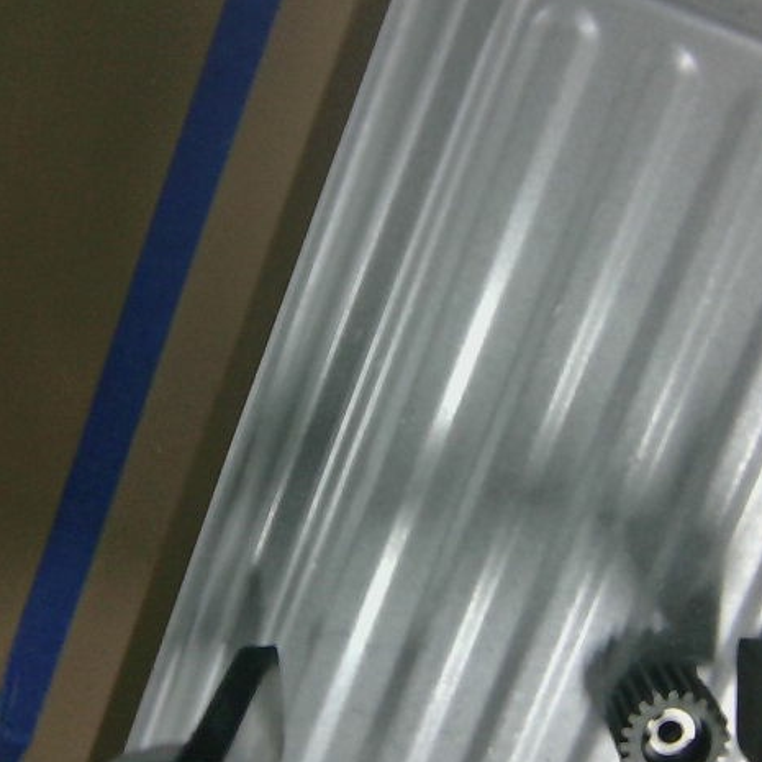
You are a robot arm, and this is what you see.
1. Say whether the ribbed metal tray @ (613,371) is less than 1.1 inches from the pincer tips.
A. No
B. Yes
A. No
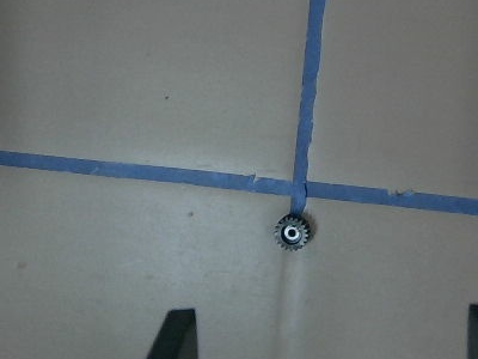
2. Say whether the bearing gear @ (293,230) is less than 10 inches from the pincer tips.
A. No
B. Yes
B. Yes
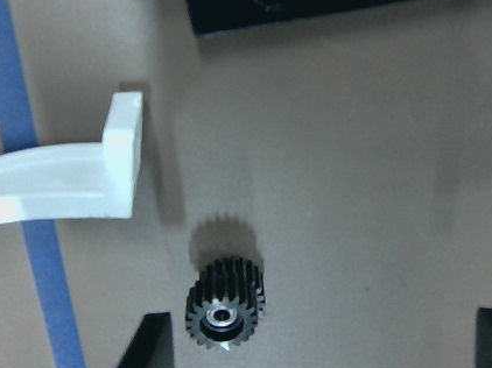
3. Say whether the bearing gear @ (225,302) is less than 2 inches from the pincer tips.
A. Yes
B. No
A. Yes
